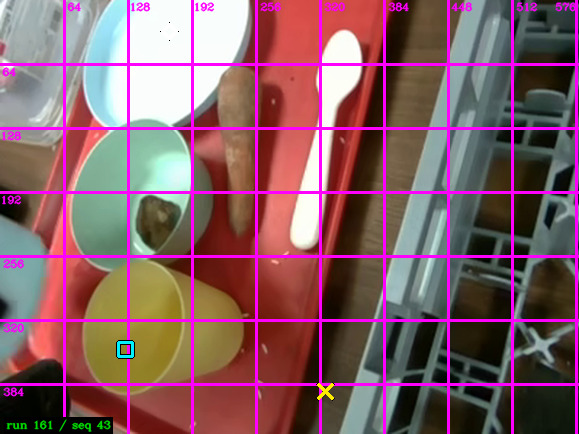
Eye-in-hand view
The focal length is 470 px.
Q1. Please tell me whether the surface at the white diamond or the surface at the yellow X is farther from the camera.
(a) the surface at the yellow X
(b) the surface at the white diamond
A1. b

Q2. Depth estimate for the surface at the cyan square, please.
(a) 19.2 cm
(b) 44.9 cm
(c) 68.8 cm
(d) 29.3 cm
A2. d

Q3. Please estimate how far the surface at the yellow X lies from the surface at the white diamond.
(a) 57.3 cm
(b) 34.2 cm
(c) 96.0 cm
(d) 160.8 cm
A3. b

